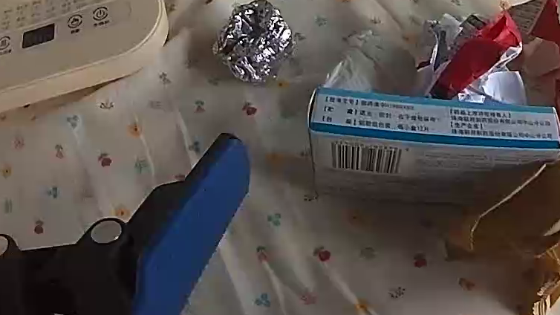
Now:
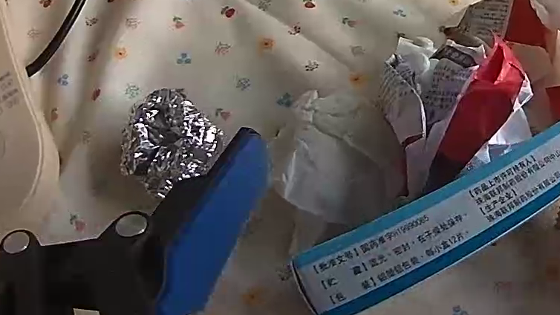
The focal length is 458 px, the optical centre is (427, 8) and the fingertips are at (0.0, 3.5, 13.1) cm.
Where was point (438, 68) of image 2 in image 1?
[462, 31]
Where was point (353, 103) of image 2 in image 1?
[394, 44]
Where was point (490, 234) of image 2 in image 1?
[449, 140]
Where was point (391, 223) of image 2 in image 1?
[385, 99]
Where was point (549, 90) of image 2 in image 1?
[555, 79]
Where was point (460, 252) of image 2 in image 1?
[422, 137]
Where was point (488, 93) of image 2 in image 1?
[483, 43]
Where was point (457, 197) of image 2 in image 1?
[439, 107]
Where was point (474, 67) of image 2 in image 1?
[483, 28]
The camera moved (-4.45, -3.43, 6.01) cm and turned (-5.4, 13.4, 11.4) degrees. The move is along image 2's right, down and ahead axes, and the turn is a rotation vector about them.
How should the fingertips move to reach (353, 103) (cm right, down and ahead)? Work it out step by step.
Match in image 1: (394, 44)
Lens distortion: small
Without the rotation = (394, 44) rotated by (5.4, -13.4, -11.4) degrees = (287, 18)
Disparity in y = 18 - 103 = -85 px
Pixels from centre = 18 - 8 = 10 px
Depth = (focal length * move down - pixels from centre * move ahead) / disparity = (458 * (-3.43) - 10 * 6.01) / (-85) = (-1570.94 - 60.1) / (-85) = -1631.04 / (-85) = 19.2 cm
Right of the camera ~ -3.2 cm
Down from the camera ~ 4.1 cm
Offset = (right, down, depth) - fingertips = (-3.2, 4.1, 19.2) - (0.0, 3.5, 13.1) = (-3.2, 0.6, 6.1) cm
Would the fingertips close on that exact spot? no
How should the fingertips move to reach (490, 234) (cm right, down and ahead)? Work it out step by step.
Match in image 1: (449, 140)
Lens distortion: too large to triangulate
Depth by eye ~ 12.2 cm
Right of the camera ~ 1.8 cm
Down from the camera ~ 6.6 cm
Offset = (right, down, depth) - fingertips = (1.8, 6.6, 12.2) - (0.0, 3.5, 13.1) = (1.8, 3.1, -0.9) cm
Would the fingertips close on that exact spot? no
